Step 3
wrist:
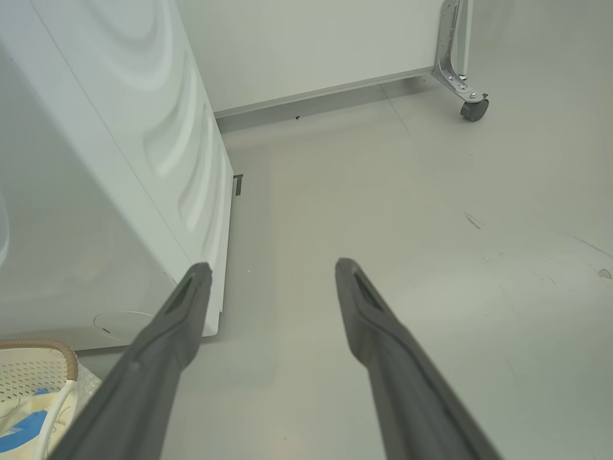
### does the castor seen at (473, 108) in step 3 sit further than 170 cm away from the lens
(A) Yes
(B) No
B

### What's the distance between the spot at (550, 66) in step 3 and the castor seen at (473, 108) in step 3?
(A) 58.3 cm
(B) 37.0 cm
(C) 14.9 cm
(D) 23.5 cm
B

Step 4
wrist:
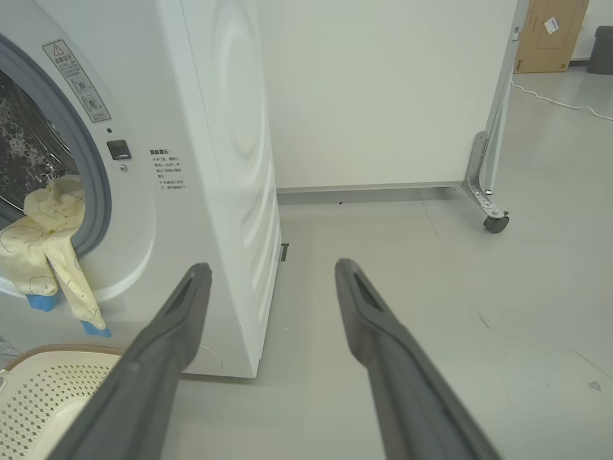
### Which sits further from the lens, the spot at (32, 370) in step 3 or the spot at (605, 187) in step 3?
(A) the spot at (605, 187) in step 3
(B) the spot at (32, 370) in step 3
A

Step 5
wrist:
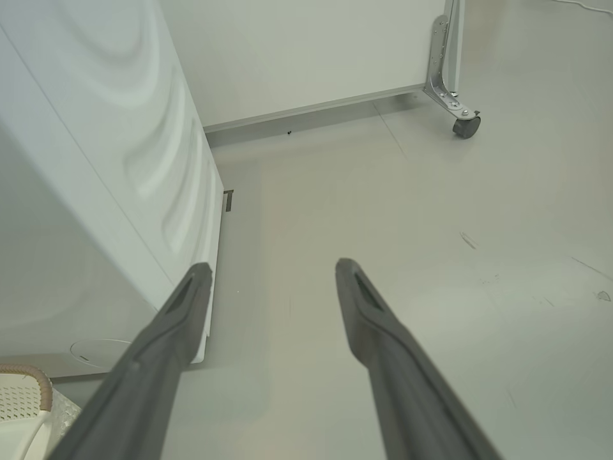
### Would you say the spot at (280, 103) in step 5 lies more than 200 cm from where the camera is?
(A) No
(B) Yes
A

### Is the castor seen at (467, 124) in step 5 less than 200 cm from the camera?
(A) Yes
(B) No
A

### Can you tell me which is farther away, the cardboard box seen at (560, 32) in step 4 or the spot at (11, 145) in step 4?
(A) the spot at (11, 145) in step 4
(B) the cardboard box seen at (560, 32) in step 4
B

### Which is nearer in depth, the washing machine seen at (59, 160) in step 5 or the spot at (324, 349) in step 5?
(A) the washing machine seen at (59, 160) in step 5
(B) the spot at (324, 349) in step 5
A

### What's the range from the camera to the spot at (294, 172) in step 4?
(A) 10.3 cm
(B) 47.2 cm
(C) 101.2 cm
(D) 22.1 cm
C

